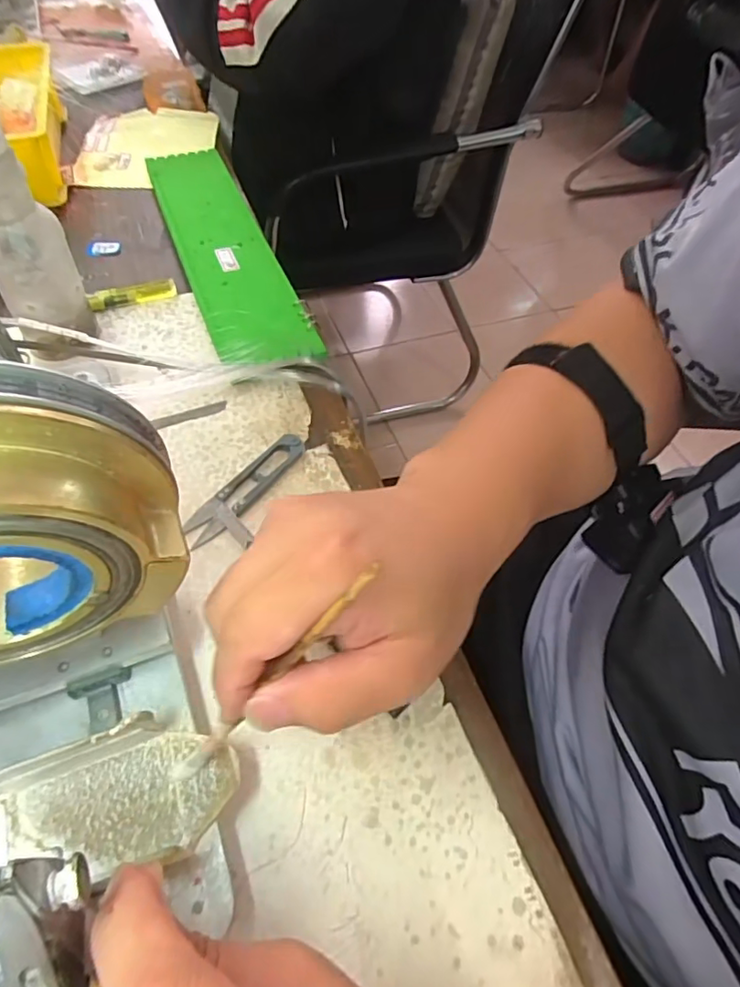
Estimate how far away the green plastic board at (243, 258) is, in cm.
51.3
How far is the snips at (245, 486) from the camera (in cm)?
36.3
